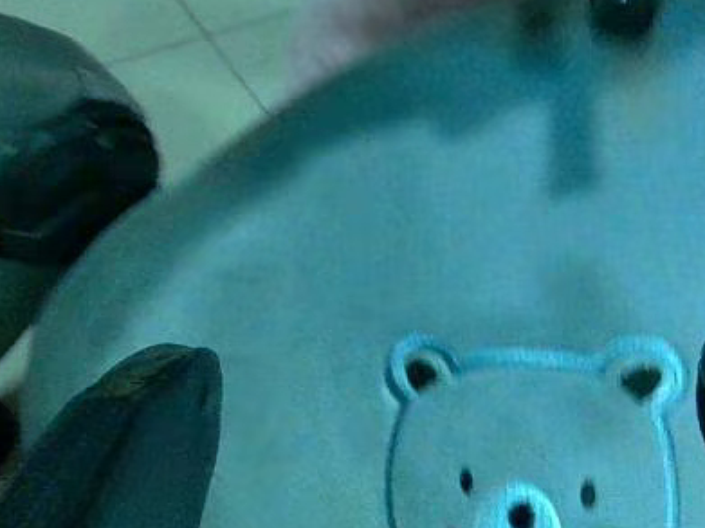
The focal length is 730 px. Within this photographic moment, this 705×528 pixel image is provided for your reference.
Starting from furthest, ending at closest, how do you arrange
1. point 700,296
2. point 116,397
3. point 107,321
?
point 107,321, point 700,296, point 116,397

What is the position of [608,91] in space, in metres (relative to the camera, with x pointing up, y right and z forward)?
(0.045, 0.067, 0.190)

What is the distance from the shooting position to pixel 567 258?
0.607ft

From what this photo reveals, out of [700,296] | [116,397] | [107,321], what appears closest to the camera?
[116,397]

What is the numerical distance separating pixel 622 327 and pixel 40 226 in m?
0.244

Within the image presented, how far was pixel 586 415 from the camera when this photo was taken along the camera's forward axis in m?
0.168

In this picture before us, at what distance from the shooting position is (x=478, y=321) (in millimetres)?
185

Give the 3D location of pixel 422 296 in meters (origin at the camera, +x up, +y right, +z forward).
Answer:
(-0.009, 0.019, 0.194)

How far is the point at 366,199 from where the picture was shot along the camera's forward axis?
21.3cm

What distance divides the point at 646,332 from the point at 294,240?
0.105 metres

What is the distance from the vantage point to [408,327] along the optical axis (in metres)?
0.195

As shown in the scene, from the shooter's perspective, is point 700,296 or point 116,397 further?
point 700,296

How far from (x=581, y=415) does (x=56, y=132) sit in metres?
0.237

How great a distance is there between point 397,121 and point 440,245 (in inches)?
1.88

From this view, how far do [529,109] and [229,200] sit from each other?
10.2 centimetres

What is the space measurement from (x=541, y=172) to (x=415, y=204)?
36mm

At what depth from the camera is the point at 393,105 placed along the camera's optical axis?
22.5cm

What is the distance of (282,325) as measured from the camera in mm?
219

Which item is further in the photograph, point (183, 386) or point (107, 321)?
point (107, 321)

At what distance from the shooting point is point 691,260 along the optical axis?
0.179m

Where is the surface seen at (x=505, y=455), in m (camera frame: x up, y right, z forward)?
(-0.045, 0.036, 0.168)

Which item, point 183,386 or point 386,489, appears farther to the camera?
point 386,489

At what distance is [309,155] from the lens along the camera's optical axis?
233 mm
